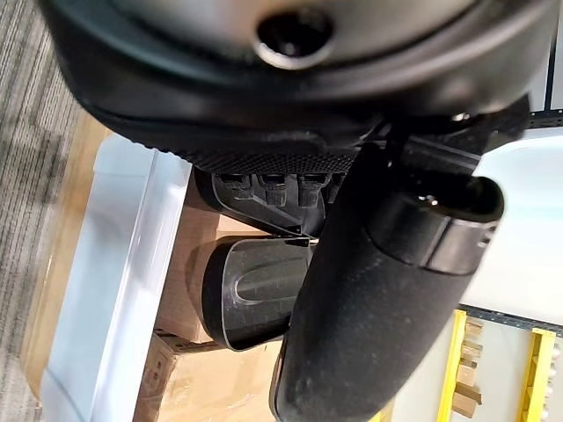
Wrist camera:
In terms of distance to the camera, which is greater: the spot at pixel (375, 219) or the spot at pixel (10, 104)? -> spot at pixel (10, 104)
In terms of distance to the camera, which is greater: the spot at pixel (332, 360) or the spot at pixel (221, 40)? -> spot at pixel (332, 360)
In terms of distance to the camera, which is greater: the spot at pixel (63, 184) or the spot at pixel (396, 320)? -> spot at pixel (63, 184)
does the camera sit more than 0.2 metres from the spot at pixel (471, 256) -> no
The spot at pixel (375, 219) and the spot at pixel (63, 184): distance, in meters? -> 0.709
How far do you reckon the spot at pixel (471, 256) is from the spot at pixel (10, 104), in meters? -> 0.735
